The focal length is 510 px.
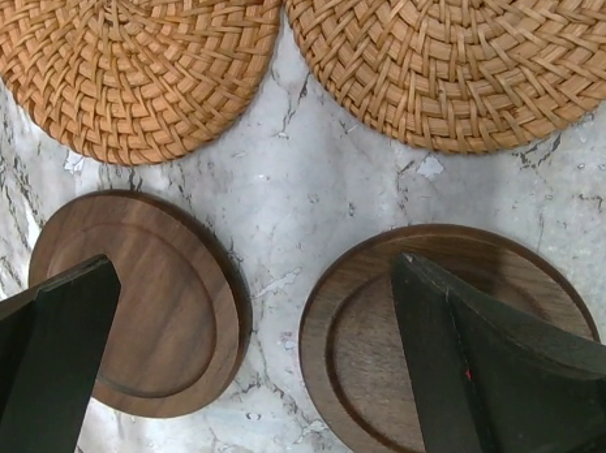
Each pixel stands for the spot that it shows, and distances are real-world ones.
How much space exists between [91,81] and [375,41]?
9.4cm

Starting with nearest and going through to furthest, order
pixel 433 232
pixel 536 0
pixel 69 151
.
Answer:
pixel 536 0, pixel 433 232, pixel 69 151

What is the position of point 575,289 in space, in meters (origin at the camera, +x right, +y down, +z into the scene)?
(0.076, 0.018, 0.147)

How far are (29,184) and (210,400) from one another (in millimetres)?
106

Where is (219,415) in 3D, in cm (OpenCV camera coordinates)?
(-3.2, 7.3, 19.7)

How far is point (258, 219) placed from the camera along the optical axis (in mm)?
169

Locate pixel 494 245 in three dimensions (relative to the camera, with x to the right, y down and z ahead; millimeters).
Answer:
(53, 5, 145)

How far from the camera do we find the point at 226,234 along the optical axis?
174 mm

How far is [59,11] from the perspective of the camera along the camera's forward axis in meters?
0.159

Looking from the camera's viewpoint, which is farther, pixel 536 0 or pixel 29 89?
pixel 29 89

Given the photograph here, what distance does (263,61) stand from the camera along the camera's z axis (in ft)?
0.486

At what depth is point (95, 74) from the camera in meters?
0.162

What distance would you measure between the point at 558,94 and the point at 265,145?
8.3 cm

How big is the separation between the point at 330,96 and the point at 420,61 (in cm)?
2.8

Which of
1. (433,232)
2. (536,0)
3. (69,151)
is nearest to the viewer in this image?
(536,0)

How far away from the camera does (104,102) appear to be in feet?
0.537

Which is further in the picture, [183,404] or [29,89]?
[183,404]

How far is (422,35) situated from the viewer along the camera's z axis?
13.5 centimetres

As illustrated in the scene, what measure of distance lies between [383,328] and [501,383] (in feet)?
0.265

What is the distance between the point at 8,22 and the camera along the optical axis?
163 mm

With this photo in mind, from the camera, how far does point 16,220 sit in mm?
194

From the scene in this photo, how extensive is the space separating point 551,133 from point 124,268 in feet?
0.470

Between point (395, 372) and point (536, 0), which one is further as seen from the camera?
point (395, 372)
